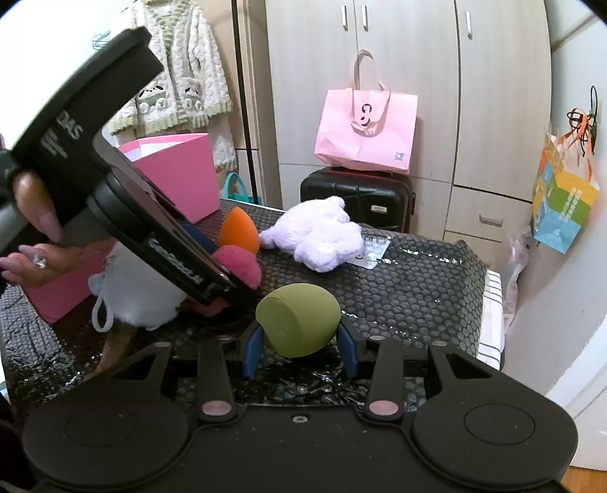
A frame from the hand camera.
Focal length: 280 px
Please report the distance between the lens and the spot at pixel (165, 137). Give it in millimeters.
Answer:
372 millimeters.
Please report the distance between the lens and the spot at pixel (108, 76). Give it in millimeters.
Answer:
83 millimeters.
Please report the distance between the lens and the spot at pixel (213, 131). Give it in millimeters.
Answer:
1206 millimeters.
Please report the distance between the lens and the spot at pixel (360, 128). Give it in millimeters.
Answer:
809 millimeters.
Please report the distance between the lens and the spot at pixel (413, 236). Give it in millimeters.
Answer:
273 millimeters.
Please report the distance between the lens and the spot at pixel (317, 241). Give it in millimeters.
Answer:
237 millimeters.
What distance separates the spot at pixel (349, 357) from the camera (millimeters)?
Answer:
105 millimeters.
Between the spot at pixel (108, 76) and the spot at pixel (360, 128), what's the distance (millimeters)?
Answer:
850 millimeters.
